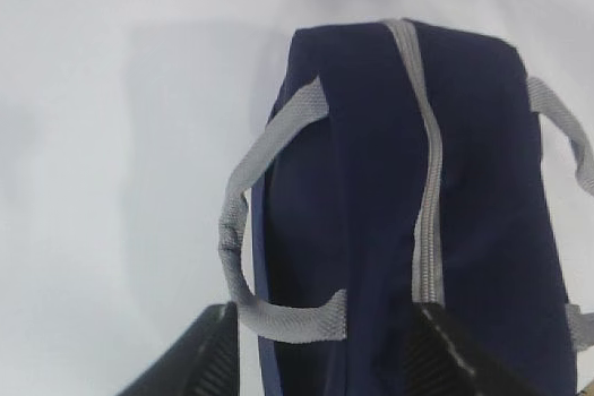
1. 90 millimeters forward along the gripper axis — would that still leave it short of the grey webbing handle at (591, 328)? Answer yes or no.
yes
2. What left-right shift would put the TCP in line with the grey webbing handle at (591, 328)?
13.7 centimeters right
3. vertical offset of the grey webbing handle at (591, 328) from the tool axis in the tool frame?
9.0 centimeters down
